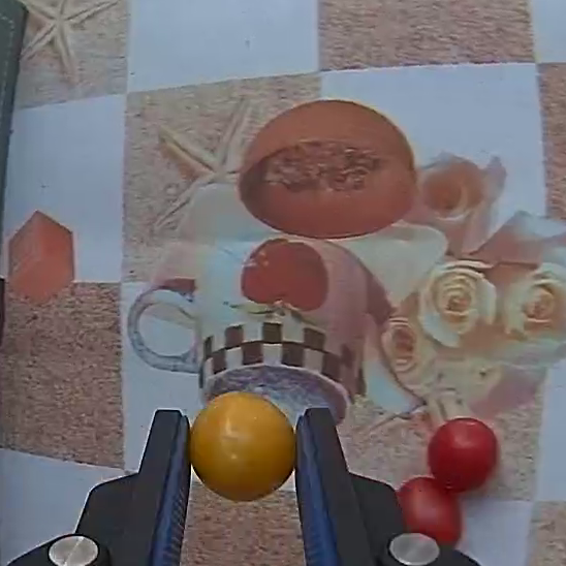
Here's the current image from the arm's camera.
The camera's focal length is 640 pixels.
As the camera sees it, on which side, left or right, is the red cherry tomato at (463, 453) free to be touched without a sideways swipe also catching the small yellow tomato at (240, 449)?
right
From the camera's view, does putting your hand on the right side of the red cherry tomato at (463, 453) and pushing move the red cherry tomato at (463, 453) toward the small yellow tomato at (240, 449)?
yes
